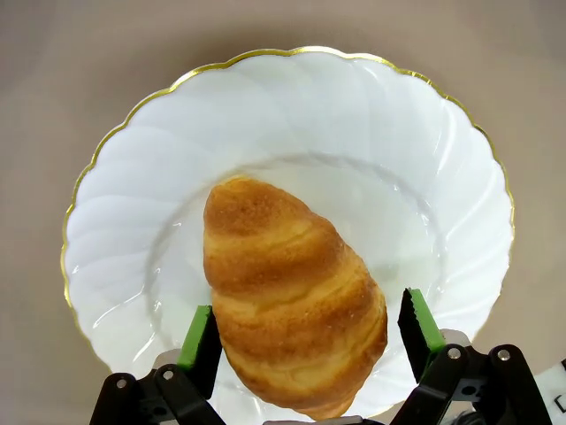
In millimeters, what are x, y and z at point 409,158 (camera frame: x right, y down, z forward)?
(49, -23, 116)

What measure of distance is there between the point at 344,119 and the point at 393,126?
0.019 m

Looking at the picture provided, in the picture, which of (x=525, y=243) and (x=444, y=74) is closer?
(x=444, y=74)

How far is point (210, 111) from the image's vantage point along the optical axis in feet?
0.331

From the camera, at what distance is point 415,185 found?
0.123 m

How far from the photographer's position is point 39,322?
0.489 ft

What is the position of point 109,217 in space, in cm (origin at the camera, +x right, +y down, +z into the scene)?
(-6.8, 0.0, 11.3)

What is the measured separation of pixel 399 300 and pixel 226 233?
0.327 feet

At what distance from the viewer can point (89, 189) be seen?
10.6 cm

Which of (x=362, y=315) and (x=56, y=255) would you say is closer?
(x=362, y=315)

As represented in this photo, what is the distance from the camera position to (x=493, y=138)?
0.419ft

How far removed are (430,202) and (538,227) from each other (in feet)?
0.335

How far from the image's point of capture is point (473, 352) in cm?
9.1

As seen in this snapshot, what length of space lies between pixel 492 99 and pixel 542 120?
0.042 meters

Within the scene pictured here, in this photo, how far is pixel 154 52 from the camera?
10.1 cm

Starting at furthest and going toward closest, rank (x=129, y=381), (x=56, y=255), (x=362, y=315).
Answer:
(x=56, y=255) → (x=362, y=315) → (x=129, y=381)

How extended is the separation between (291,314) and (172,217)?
0.058 m

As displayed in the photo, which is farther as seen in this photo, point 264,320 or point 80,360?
point 80,360

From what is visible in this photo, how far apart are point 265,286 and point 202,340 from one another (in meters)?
0.038

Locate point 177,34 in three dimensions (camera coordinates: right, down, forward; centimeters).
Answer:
(-3.8, -6.6, 9.9)

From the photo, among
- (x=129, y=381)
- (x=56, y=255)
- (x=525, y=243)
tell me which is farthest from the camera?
(x=525, y=243)

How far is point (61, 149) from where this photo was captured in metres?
0.111

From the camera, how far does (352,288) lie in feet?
0.358
